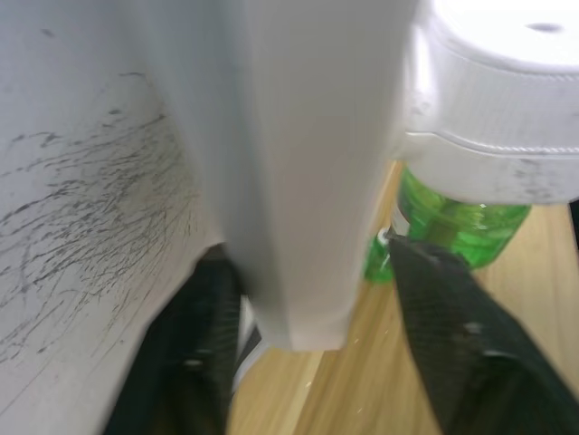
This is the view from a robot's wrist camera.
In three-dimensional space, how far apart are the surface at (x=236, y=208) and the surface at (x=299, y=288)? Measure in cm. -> 2.8 centimetres
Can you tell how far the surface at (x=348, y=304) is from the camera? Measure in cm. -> 9.7 centimetres
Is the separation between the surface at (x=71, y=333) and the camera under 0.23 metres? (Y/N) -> Y
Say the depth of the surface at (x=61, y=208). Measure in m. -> 0.078 metres
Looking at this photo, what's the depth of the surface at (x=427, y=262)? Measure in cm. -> 7.8 centimetres
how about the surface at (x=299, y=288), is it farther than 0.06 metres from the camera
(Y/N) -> Y
